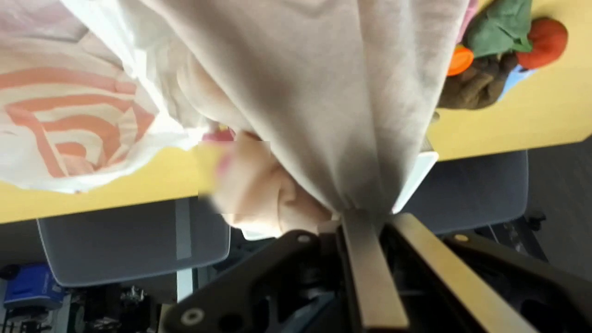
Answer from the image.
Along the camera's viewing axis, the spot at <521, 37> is 572 millimetres out.
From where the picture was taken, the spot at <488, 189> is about 1010 millimetres away.
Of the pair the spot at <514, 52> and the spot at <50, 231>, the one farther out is the spot at <50, 231>.
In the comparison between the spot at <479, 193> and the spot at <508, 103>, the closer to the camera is the spot at <508, 103>.
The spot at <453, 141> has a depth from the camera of 877 millimetres.
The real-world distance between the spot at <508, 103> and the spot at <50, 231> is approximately 1218 millimetres.
